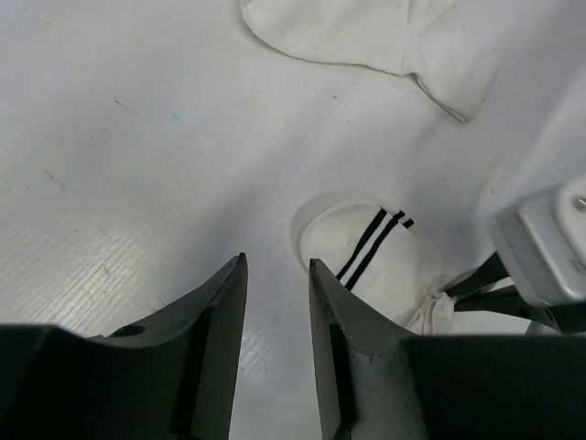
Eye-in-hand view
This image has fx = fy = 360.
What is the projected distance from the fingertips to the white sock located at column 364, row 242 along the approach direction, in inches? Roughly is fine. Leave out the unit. 4
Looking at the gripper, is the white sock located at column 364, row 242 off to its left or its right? right
